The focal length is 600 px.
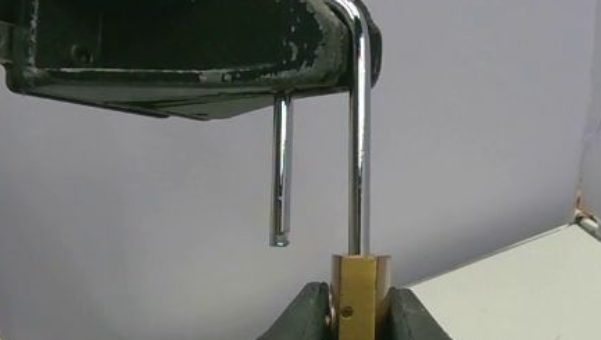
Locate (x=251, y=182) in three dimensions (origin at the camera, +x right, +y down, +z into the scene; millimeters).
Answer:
(-59, 17, 779)

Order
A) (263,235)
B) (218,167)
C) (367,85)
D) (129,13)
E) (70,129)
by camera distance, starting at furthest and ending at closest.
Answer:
(263,235) > (218,167) > (70,129) > (129,13) > (367,85)

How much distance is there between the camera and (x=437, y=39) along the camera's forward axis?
779 mm

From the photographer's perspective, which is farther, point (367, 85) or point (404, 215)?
point (404, 215)

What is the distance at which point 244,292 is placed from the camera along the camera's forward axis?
0.845m

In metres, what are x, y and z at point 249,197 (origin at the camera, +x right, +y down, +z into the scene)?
(-0.064, 0.037, 0.787)

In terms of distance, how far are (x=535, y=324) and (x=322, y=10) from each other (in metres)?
0.756

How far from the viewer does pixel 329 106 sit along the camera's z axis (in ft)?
2.522

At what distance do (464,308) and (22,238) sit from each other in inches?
22.23

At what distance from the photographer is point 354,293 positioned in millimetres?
117

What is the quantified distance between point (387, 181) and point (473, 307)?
0.216 meters

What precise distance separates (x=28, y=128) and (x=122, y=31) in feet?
1.871

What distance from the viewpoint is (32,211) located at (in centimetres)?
70.4

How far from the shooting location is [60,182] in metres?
0.703

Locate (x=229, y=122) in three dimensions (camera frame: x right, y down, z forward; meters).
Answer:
(-0.081, -0.054, 0.735)

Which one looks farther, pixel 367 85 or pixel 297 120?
pixel 297 120

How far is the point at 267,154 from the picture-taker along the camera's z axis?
769 millimetres

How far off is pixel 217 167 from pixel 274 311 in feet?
0.815

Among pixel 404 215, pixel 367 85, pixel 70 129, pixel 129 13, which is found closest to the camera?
pixel 367 85

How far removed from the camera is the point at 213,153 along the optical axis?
0.746 metres

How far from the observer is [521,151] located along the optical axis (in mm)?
904

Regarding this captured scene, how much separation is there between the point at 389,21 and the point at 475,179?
291 mm

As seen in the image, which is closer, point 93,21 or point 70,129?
point 93,21
